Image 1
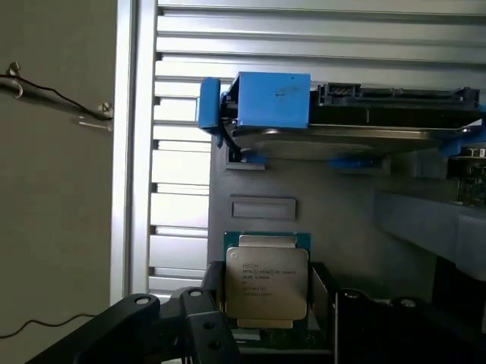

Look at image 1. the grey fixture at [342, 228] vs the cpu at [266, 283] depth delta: 4.4 inches
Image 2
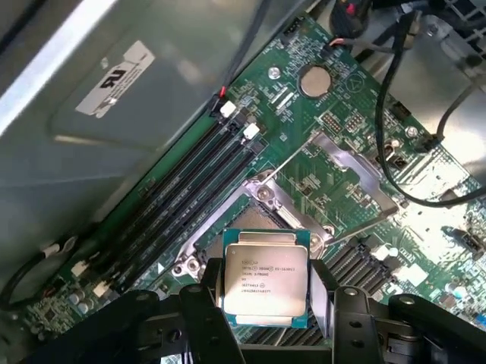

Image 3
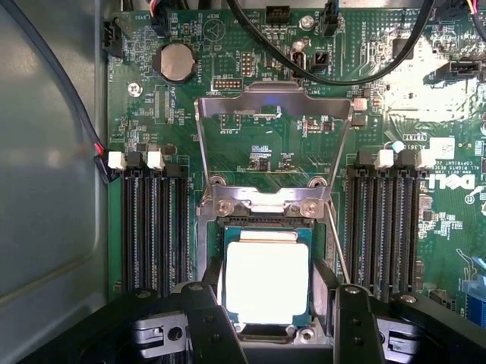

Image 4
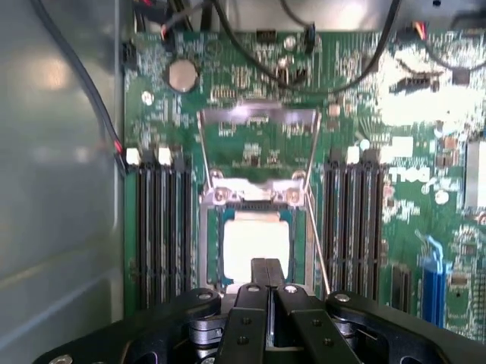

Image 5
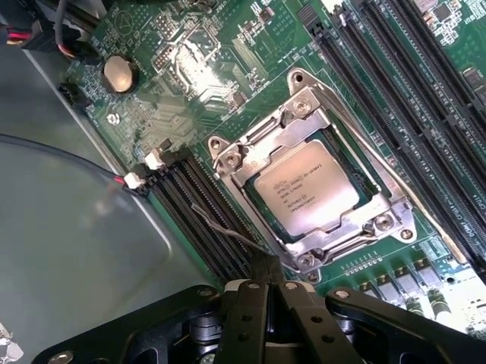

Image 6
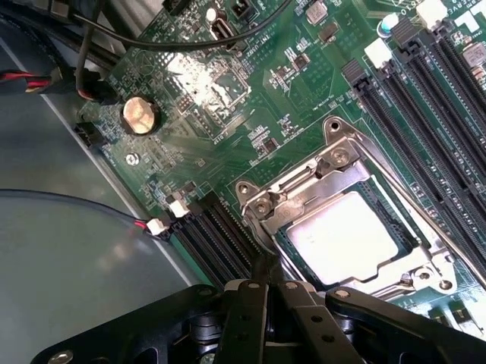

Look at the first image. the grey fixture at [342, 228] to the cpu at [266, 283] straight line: 5.3 inches
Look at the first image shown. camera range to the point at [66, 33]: 43.5 inches
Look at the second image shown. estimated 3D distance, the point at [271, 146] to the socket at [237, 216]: 2.1 inches
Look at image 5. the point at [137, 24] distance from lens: 6.5 inches
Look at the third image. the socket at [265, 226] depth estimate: 6.3 inches
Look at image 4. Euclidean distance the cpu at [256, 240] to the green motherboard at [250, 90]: 3.9 inches
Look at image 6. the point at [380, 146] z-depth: 5.3 inches
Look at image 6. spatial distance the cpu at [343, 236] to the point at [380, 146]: 1.8 inches
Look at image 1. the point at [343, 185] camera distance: 10.1 inches
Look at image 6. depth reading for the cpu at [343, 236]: 5.8 inches
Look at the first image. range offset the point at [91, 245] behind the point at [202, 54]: 34.2 inches
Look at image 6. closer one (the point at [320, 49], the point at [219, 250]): The point at [320, 49]
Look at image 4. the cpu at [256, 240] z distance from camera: 7.7 inches
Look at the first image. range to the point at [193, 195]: 10.6 inches
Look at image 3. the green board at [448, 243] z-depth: 6.5 inches
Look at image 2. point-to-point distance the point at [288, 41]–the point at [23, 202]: 7.1 inches
